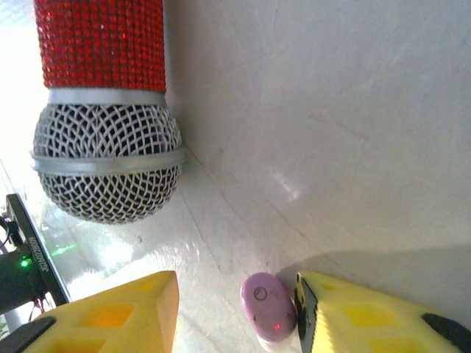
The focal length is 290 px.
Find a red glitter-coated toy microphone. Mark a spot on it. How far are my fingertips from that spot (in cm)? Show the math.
Where the fingertips would meet: pixel (236, 286), depth ~ 9.3 cm
Red glitter-coated toy microphone: pixel (108, 152), depth ~ 8.3 cm
Ahead = object depth - fingertip depth = 8.3 - 9.3 = -1.0 cm
Right of the fingertips ~ -3.7 cm
Down from the fingertips ~ -4.2 cm
Straight-line distance = sqrt(ahead**2 + right**2 + down**2) = sqrt((-1.0)**2 + (-3.7)**2 + (-4.2)**2) = 5.7 cm
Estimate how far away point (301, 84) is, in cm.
8.0
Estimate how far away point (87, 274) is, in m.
0.236
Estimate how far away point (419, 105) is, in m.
0.062
